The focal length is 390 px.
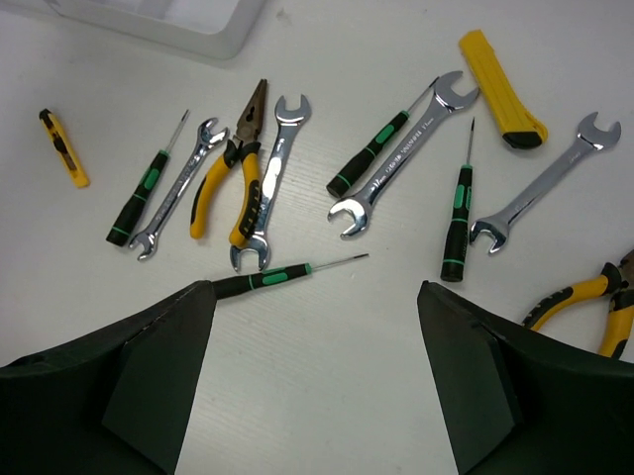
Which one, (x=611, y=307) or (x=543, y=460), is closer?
(x=543, y=460)

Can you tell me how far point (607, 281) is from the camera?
0.918 ft

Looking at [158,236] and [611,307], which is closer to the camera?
[611,307]

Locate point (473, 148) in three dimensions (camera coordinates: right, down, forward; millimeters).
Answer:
(135, -74, 330)

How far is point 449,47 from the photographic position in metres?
0.356

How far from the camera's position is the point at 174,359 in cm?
11.0

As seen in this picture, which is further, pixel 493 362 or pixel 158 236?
pixel 158 236

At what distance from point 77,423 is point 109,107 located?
40.4cm

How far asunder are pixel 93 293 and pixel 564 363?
1.217ft

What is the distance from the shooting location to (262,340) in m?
0.317

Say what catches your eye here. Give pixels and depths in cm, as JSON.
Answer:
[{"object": "largest wrench", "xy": [400, 158], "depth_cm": 33.4}, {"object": "small yellow knife", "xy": [63, 146], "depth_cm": 38.3}, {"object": "green-handled screwdriver", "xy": [140, 196], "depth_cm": 35.4}, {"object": "small wrench", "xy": [178, 188], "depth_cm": 35.9}, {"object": "large yellow knife", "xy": [500, 87], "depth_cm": 32.9}]

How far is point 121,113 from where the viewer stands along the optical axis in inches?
15.40

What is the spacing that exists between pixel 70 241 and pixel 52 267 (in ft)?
0.095

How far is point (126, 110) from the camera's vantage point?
1.283 ft

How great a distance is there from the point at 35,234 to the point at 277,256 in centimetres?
24.2

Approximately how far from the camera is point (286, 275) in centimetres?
31.8

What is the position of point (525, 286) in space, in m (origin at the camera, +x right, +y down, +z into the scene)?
(0.163, 0.039, 0.298)

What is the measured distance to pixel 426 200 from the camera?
32.5 centimetres
